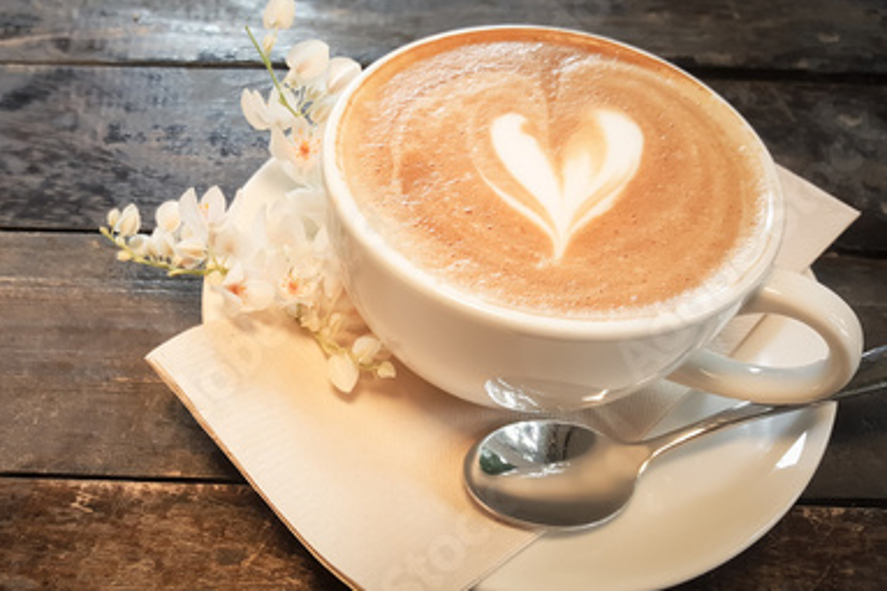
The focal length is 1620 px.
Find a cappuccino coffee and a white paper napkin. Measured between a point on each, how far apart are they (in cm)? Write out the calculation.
Cappuccino coffee: at (556, 172), depth ≈ 39.7 cm
White paper napkin: at (392, 436), depth ≈ 39.5 cm
Difference in the image plane ≈ 7.6 cm
Depth difference = 39.7 − 39.5 = 0.2 cm
Distance = √(difference in the image plane² + depth difference²) = √(7.6² + 0.2²) = 7.6 cm
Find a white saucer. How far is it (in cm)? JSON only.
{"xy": [672, 487], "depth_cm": 38.7}
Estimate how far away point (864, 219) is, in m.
0.477
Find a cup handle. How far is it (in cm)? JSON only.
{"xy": [786, 378], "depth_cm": 38.9}
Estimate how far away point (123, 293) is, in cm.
45.3
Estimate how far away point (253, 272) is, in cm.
41.2
